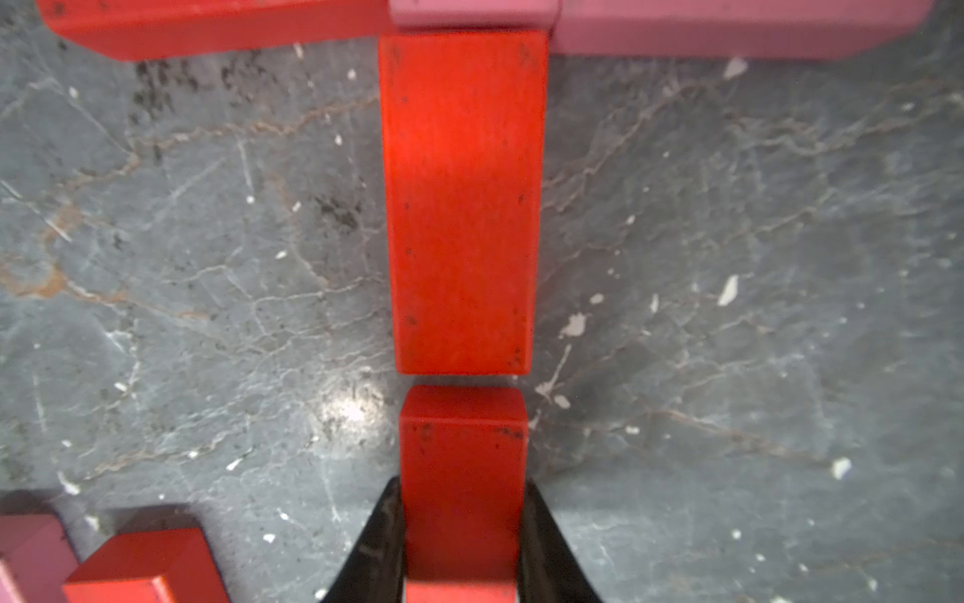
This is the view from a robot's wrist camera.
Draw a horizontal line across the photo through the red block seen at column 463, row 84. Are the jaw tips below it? Yes
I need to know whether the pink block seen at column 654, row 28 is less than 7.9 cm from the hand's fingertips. No
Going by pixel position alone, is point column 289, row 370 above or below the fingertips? Above
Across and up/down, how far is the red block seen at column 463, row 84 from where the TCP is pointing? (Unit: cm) left by 0.1, up by 9.3
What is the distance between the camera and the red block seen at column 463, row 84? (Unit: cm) 6.0
